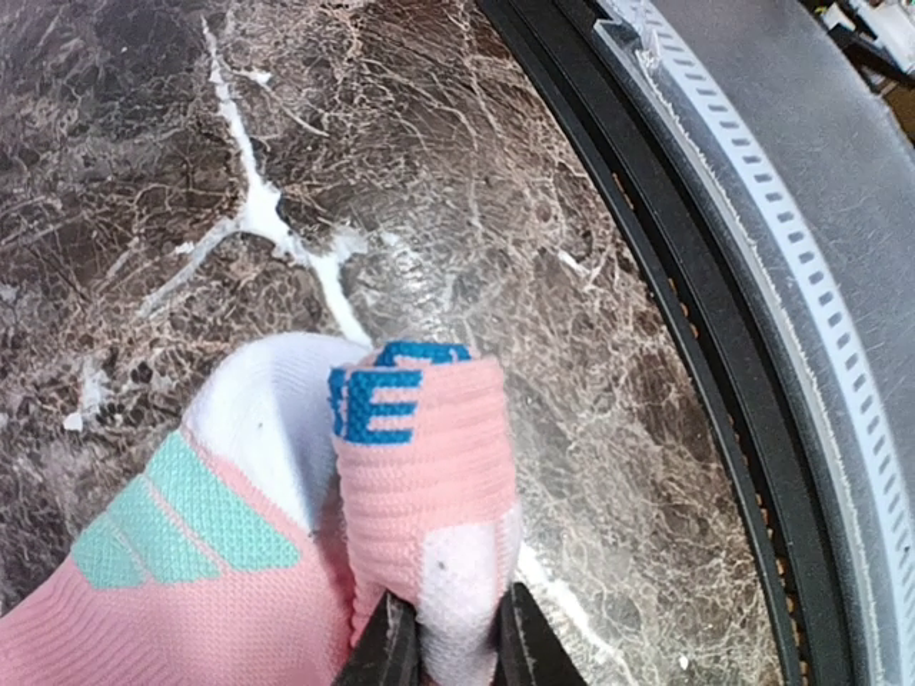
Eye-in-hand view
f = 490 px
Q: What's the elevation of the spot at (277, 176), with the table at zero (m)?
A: 0.000 m.
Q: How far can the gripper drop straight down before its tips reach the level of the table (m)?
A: 0.019 m.
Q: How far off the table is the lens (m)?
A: 0.120 m.
